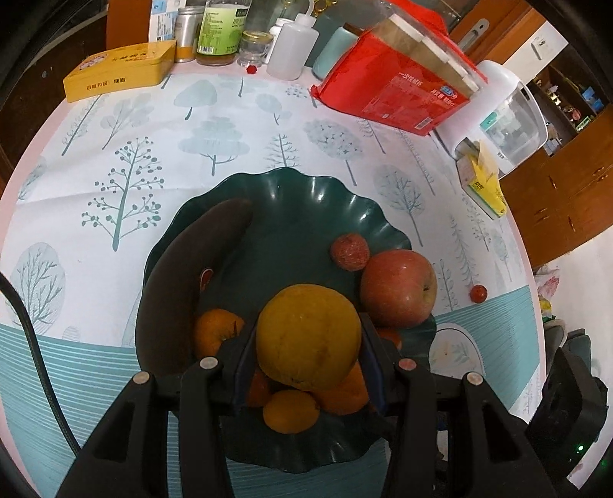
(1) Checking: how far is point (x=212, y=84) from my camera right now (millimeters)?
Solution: 253mm, roughly.
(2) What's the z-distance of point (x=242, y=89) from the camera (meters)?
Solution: I'd estimate 0.268m.
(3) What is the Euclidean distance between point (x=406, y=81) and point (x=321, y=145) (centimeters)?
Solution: Estimated: 18.2cm.
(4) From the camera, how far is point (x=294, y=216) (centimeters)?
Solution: I'd estimate 20.4cm.
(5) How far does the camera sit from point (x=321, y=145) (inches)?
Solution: Around 10.6in.
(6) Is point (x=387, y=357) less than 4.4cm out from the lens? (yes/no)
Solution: No.
